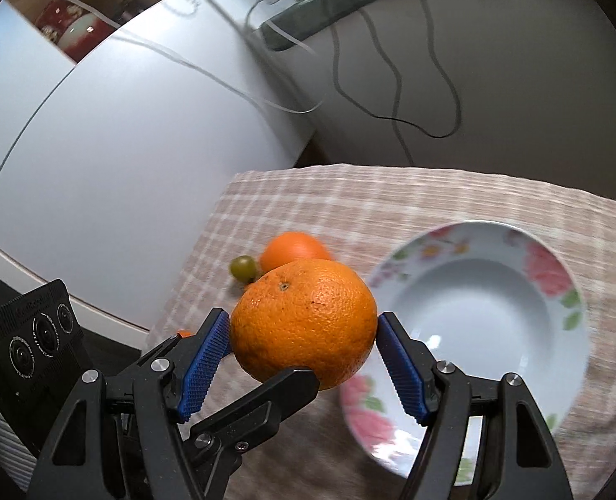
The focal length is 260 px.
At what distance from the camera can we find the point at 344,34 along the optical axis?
0.34m

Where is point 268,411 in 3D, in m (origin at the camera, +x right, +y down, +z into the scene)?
(-0.013, 0.055, 0.074)

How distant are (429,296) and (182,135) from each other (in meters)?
0.46

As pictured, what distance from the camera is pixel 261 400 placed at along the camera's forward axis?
7.7cm

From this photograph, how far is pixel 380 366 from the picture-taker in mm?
167

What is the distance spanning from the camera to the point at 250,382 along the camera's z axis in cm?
23.3

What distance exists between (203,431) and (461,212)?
9.52 inches

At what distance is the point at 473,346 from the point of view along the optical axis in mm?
144

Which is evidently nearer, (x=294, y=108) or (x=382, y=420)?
(x=382, y=420)

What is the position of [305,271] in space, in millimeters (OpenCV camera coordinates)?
(-1, 10, 115)

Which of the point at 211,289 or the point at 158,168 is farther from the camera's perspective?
the point at 158,168

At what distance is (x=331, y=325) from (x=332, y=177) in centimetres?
25.1

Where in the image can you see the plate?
[549,277]

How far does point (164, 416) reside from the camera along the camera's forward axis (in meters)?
0.05

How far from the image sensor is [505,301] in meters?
0.14

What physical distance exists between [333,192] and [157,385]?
0.28m

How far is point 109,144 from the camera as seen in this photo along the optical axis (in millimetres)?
303

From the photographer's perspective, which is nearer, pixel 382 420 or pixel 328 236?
pixel 382 420
